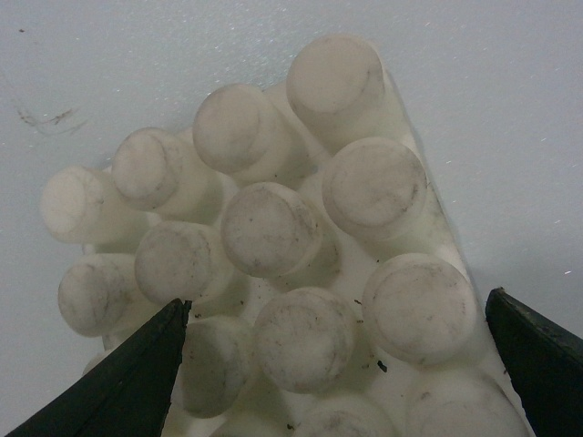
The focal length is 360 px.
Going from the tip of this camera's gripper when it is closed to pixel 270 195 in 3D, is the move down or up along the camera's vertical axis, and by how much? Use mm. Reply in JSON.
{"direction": "up", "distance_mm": 30}

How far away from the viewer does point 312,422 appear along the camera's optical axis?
0.301 ft

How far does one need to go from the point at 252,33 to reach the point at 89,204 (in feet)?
0.278

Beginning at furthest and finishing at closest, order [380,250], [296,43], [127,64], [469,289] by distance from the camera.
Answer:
[127,64]
[296,43]
[380,250]
[469,289]

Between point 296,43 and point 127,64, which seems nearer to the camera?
point 296,43

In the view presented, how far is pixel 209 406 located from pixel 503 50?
5.29 inches

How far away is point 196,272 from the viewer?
10.2cm

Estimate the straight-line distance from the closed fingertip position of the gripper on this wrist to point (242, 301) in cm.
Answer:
2.8

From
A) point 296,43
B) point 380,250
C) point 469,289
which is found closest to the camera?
point 469,289

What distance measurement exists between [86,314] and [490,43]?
0.150 meters

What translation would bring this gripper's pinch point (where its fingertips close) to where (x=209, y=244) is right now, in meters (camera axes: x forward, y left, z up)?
(0.003, 0.031, 0.016)

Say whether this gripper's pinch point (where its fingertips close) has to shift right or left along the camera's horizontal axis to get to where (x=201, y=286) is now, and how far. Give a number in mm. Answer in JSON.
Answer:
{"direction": "left", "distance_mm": 33}

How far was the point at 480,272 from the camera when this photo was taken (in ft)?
0.363

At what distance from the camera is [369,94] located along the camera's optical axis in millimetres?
90

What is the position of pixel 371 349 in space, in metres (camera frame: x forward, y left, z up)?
(0.100, -0.022, -0.035)

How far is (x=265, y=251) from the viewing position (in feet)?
0.315

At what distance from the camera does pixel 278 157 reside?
0.107 meters

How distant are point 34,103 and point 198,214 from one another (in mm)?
111

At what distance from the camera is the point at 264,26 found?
0.134 m

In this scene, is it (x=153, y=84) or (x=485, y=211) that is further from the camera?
(x=153, y=84)

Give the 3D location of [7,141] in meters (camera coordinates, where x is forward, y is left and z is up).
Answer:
(0.167, 0.132, 0.038)

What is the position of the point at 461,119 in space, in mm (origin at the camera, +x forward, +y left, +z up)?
(114, -53, 33)

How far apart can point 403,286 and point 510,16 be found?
0.093 meters

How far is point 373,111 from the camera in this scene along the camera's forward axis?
0.094 metres

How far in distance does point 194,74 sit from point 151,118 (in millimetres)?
25

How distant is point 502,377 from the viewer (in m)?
0.092
